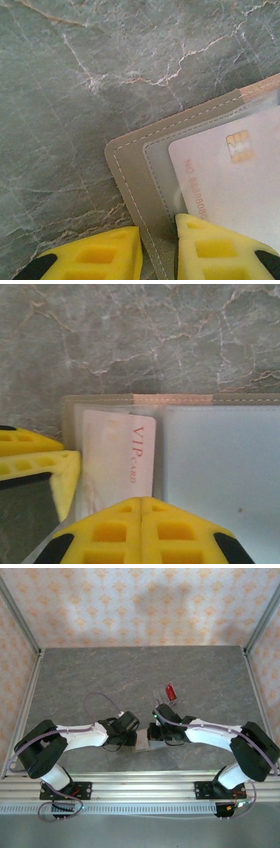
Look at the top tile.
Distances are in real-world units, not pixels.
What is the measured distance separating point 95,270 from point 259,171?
0.234ft

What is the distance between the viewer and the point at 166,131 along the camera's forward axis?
88 millimetres

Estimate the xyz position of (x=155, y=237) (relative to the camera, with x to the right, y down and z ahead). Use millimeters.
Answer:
(6, 39, 91)

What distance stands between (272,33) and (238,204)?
0.074m

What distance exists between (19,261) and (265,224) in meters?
0.098

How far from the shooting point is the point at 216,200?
0.091 meters

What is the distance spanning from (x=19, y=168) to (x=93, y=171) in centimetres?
2.5

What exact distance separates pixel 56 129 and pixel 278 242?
10.3 centimetres

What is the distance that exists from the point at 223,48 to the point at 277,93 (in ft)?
0.098

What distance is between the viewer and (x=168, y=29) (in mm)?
87

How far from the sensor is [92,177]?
8.7 cm

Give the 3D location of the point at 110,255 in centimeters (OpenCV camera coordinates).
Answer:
(-0.9, 3.5, 7.0)

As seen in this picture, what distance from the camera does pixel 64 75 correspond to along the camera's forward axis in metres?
0.082

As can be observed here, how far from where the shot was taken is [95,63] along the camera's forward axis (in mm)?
83

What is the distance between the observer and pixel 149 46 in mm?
86

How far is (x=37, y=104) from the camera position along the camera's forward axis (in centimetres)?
8.2

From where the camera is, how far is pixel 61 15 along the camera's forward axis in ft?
0.262

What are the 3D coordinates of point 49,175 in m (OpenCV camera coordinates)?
(-0.032, 0.013, 0.085)
